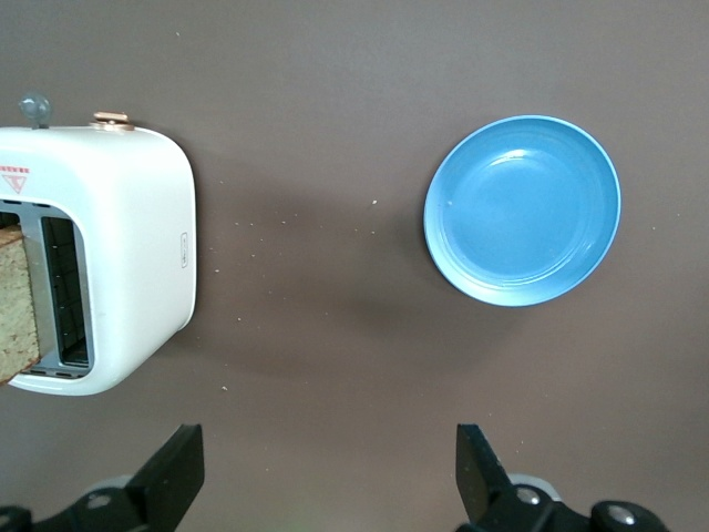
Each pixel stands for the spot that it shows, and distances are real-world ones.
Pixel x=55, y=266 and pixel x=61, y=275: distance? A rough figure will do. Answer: About 1 centimetre apart.
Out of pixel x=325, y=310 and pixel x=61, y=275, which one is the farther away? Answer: Pixel x=325, y=310 is farther.
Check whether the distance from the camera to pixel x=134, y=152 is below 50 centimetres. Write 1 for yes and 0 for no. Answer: 1
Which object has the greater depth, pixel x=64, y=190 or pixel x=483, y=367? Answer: Pixel x=483, y=367, by depth.
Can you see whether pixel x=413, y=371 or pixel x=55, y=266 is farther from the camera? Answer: It would be pixel x=413, y=371.
